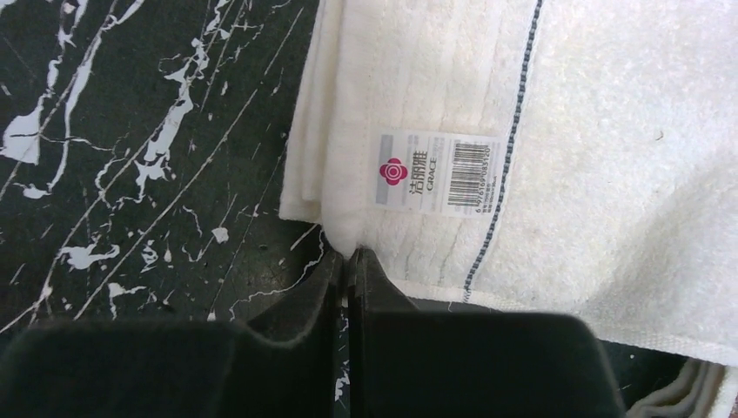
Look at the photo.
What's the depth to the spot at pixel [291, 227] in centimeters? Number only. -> 15.3
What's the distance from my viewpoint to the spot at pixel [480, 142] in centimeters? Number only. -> 13.1
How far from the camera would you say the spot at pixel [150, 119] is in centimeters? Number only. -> 14.2
